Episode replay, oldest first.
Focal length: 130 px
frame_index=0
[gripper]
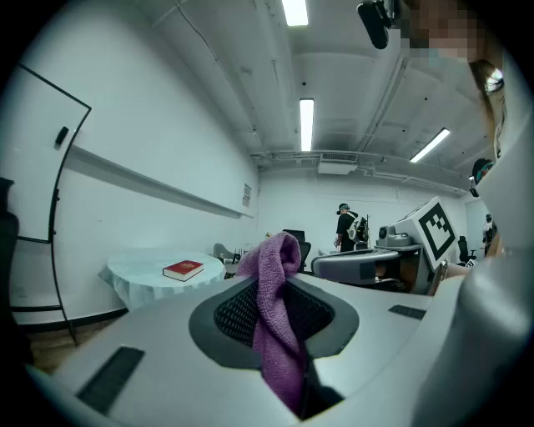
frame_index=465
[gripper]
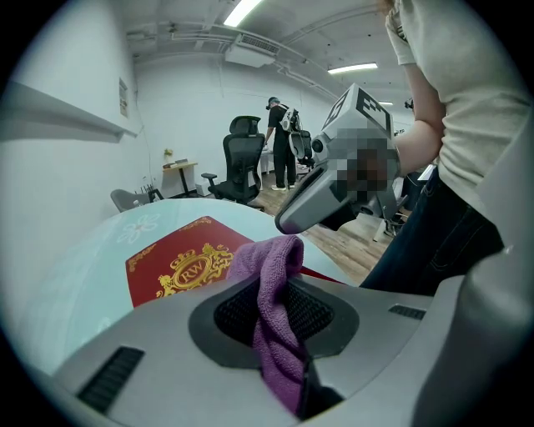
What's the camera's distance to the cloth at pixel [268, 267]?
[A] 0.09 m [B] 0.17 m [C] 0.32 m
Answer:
A
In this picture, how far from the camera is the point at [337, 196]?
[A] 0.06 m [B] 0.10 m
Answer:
B
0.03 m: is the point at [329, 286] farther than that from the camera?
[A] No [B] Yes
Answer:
B
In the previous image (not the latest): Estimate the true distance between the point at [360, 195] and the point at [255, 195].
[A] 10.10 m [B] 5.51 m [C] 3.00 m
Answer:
C
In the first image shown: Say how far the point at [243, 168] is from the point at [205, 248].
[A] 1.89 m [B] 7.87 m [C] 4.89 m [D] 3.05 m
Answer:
A
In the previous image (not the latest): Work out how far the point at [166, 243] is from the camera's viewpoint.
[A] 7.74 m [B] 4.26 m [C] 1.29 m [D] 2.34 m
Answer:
C
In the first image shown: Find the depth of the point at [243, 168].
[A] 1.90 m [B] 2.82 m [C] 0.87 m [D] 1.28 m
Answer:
B
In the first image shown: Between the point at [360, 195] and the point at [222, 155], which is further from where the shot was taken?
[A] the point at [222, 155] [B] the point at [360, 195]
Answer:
B
